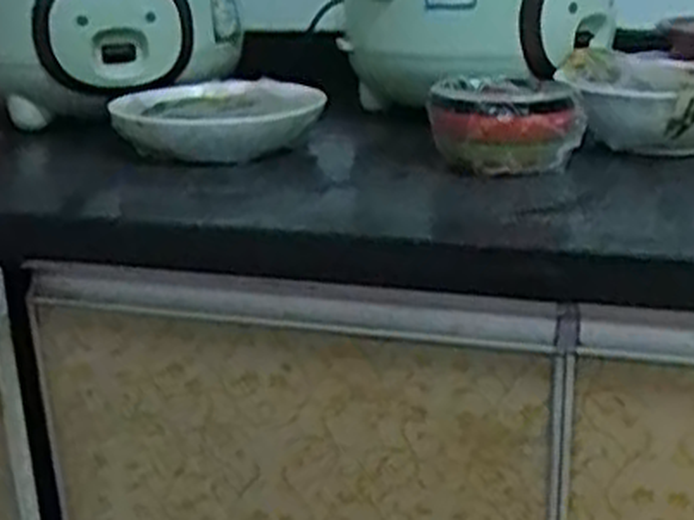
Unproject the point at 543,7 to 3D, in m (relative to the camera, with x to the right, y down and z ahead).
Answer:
(0.170, -0.219, 0.835)

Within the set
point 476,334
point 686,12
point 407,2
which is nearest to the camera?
point 476,334

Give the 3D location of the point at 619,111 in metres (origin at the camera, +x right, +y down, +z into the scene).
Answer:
(0.213, -0.117, 0.754)

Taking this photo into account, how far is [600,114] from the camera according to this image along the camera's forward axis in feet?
2.49

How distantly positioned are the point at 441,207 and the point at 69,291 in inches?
11.49

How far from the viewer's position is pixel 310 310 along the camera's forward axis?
0.67 metres

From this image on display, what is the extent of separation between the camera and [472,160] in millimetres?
723

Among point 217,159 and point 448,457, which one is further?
point 217,159

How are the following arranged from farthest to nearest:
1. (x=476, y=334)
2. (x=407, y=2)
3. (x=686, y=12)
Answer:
1. (x=686, y=12)
2. (x=407, y=2)
3. (x=476, y=334)

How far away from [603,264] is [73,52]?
594mm

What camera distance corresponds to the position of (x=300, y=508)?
72.7 cm

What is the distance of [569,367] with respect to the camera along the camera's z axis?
24.47 inches

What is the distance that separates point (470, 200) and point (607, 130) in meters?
0.13

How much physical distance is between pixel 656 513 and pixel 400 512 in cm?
18.1

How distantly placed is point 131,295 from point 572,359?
0.32 metres

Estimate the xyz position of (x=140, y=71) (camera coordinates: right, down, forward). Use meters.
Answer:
(-0.192, -0.175, 0.903)

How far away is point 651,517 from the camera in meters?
0.64

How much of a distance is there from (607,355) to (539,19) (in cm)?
35.3

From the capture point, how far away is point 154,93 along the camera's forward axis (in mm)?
873

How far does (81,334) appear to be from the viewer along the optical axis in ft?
2.45

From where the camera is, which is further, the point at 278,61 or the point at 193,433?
the point at 278,61

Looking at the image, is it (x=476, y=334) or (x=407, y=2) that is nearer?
(x=476, y=334)

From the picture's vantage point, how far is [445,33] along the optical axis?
0.84 m
